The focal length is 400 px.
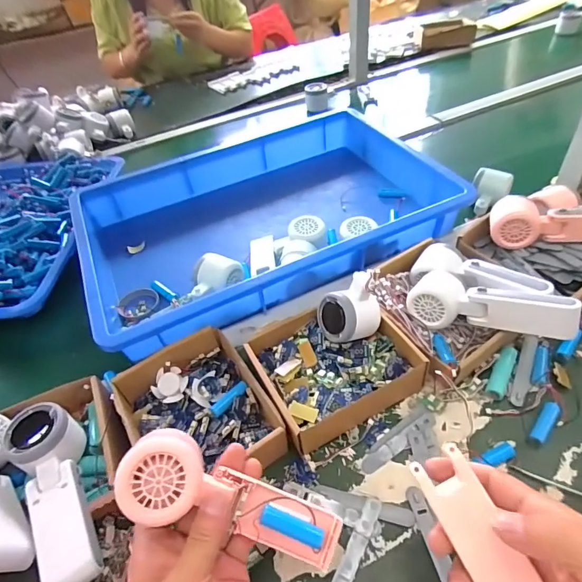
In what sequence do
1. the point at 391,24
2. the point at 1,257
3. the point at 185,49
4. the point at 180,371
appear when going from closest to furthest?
the point at 180,371 < the point at 1,257 < the point at 185,49 < the point at 391,24

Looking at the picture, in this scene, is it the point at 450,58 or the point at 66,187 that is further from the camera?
the point at 450,58

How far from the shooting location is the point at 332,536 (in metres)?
0.306

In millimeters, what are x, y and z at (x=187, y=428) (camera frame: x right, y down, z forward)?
(-116, 153, 445)

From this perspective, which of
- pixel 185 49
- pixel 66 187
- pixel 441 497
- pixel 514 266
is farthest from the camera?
pixel 185 49

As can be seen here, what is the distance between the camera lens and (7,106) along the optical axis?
94.8 centimetres

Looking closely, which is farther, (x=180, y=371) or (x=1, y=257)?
(x=1, y=257)

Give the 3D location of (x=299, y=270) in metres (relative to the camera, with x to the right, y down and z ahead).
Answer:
(0.011, -0.027, 0.539)

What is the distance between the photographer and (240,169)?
2.607ft

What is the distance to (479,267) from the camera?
1.573ft

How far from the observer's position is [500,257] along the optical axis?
557 mm

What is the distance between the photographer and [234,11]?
50.28 inches

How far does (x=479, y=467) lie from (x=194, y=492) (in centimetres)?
20.9

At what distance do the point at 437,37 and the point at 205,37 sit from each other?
695mm

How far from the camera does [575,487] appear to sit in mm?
374

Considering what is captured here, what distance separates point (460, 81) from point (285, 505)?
56.39 inches

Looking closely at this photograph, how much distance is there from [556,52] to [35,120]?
4.986 ft

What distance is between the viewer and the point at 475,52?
4.151 ft

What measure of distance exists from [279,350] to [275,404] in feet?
0.274

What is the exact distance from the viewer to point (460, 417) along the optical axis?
430 mm

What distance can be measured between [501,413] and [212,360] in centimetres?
33.4

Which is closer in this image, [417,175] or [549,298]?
[549,298]

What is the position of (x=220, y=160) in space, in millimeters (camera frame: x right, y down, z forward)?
(-135, -250, 765)
